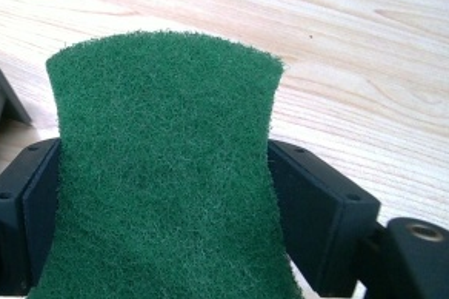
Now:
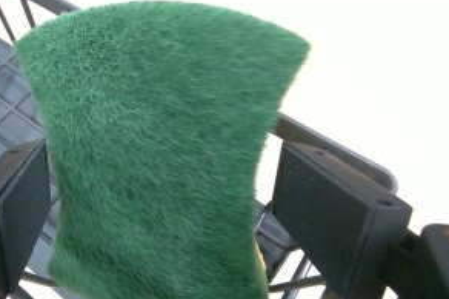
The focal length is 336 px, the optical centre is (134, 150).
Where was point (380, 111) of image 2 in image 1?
out of view
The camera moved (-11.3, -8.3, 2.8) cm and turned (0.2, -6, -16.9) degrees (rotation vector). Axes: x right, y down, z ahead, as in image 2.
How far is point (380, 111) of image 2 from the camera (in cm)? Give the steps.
Match in image 1: out of view, so can't triangulate
Depth by eye ≈ 22.6 cm
